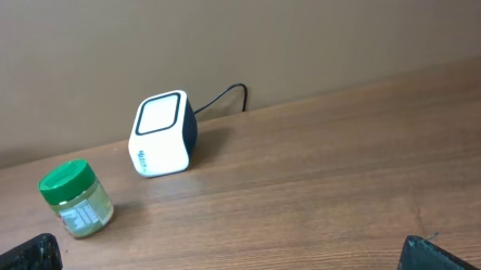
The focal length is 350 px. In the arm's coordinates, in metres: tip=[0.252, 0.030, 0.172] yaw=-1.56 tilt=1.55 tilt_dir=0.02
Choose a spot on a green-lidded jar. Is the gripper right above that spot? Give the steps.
Green-lidded jar: pixel (77, 198)
Going straight down, the gripper lands: below the image
Error right in the image ≈ -0.241 m
Error up in the image ≈ 0.276 m
Image right, in the arm's axes = (cos(yaw), sin(yaw)) = (cos(-1.56), sin(-1.56)) = (0.011, -1.000)
Image up, in the arm's axes = (-sin(yaw), cos(yaw)) = (1.000, 0.011)
Move = error right × image right + error up × image up = -0.241 × (0.011, -1.000) + 0.276 × (1.000, 0.011) = (0.273, 0.244) m
Goal = tip + move = (0.252, 0.030) + (0.273, 0.244) = (0.525, 0.274) m
Length of the move = √(0.273² + 0.244²) = 0.366 m
Lined up (within 0.02 m)? 0.366 ≥ 0.02, so no
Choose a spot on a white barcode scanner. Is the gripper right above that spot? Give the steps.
White barcode scanner: pixel (162, 135)
Going straight down, the gripper lands: below the image
Error right in the image ≈ -0.148 m
Error up in the image ≈ 0.384 m
Image right, in the arm's axes = (cos(yaw), sin(yaw)) = (cos(-1.56), sin(-1.56)) = (0.011, -1.000)
Image up, in the arm's axes = (-sin(yaw), cos(yaw)) = (1.000, 0.011)
Move = error right × image right + error up × image up = -0.148 × (0.011, -1.000) + 0.384 × (1.000, 0.011) = (0.382, 0.152) m
Goal = tip + move = (0.252, 0.030) + (0.382, 0.152) = (0.634, 0.182) m
Length of the move = √(0.382² + 0.152²) = 0.411 m
Lined up (within 0.02 m)? 0.411 ≥ 0.02, so no
